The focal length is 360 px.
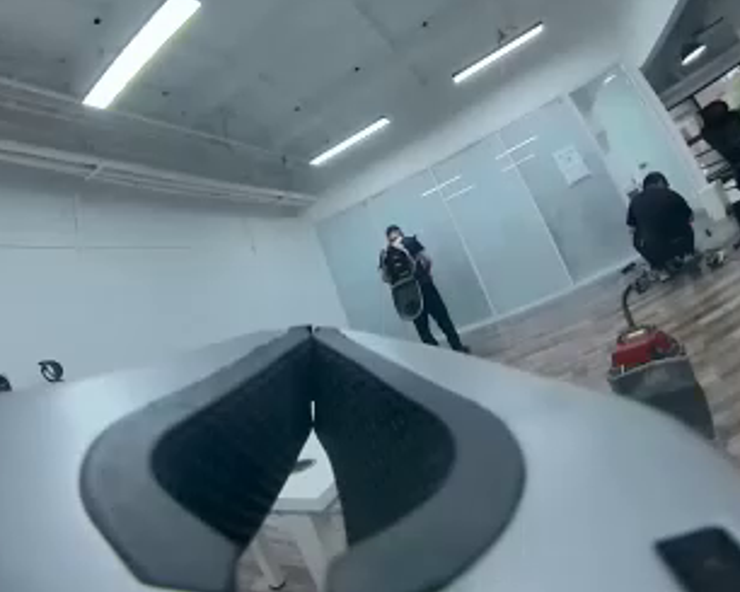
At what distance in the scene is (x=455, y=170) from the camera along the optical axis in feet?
17.45

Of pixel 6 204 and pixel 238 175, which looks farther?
pixel 238 175

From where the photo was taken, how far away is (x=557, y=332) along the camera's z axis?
144.69 inches

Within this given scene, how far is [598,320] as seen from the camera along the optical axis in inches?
130.96

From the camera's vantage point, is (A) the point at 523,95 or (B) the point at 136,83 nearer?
(B) the point at 136,83

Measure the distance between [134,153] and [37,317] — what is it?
2.10 meters

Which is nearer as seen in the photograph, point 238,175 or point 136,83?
point 136,83

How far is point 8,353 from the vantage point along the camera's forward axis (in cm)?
230.4

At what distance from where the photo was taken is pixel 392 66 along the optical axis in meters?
4.49

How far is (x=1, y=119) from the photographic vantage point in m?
2.05

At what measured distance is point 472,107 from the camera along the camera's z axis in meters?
5.00

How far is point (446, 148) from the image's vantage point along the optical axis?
5.29 m

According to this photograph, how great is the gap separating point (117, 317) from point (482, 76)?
5.80 metres

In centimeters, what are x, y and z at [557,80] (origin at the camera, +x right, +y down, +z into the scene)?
(284.2, -284.8, 443.4)

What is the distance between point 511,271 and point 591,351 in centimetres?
269.4

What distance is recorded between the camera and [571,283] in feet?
16.38

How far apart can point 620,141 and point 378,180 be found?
3694 mm

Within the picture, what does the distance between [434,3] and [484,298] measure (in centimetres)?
412.5

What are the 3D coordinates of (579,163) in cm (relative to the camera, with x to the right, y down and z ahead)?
(297.0, -163.7, 461.8)

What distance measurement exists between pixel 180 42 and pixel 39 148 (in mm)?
1753

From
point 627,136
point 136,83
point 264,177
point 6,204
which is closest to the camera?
point 6,204

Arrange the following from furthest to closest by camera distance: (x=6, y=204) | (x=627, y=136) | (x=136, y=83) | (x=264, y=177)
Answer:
(x=264, y=177)
(x=627, y=136)
(x=136, y=83)
(x=6, y=204)

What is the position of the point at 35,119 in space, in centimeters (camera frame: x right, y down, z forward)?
(-325.4, -145.1, 235.6)
